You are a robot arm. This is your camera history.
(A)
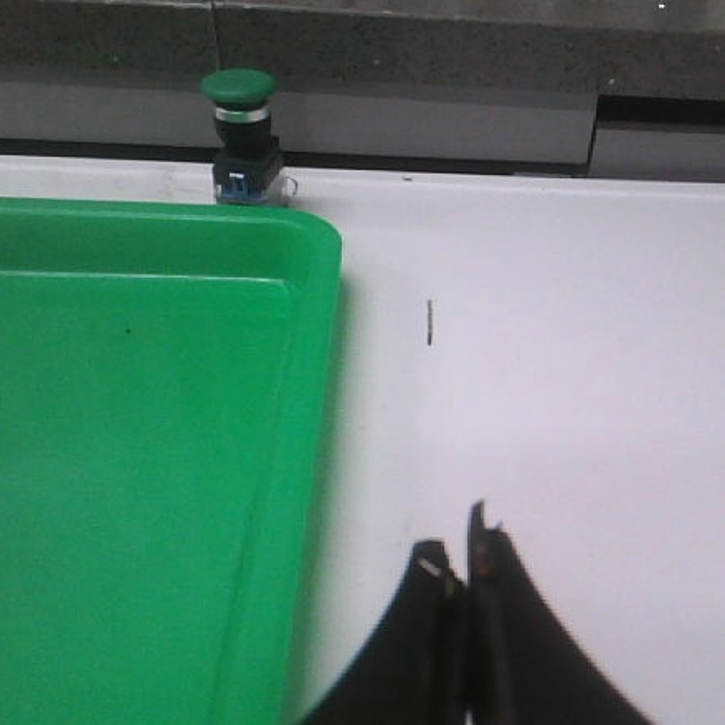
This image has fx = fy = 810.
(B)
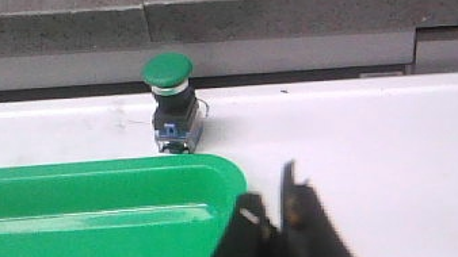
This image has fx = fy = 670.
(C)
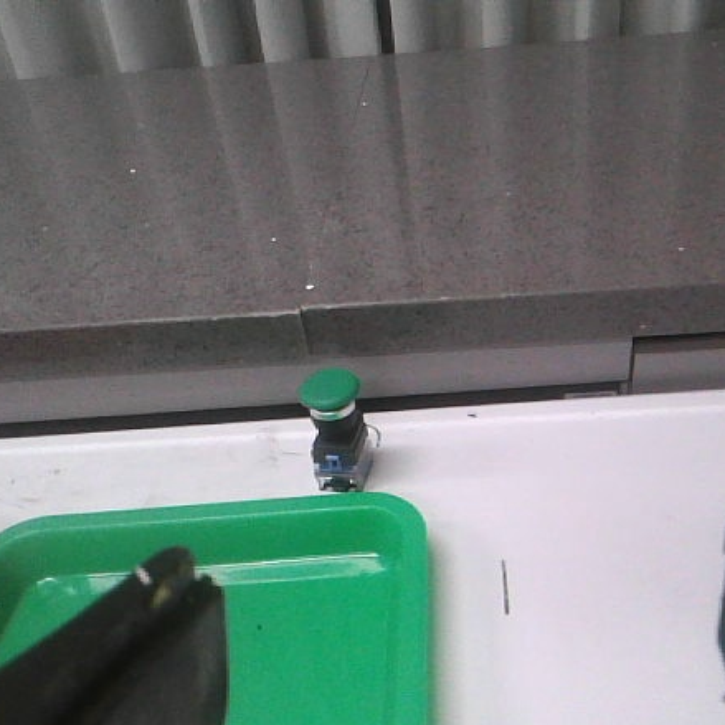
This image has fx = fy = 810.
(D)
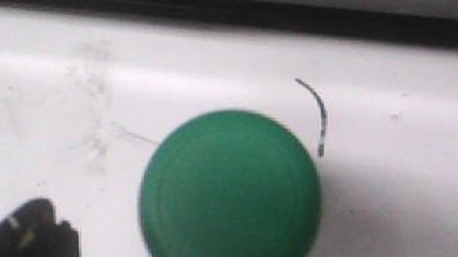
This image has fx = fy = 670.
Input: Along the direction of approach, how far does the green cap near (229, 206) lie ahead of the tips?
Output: 2.0 cm
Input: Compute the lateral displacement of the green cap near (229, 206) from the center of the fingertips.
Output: 1.0 cm left
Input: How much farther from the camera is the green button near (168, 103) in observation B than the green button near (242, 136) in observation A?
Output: 8.7 cm
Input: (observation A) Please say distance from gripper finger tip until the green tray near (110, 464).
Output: 21.7 cm
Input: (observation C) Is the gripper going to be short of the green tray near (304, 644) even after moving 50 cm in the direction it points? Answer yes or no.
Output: no
